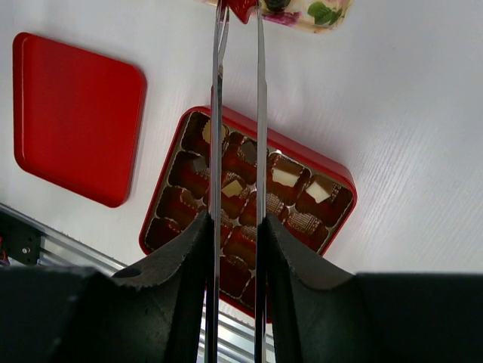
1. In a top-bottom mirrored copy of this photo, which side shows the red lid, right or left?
Left
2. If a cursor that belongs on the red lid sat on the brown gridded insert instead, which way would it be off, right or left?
Right
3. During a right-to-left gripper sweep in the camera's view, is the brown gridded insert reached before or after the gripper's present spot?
After
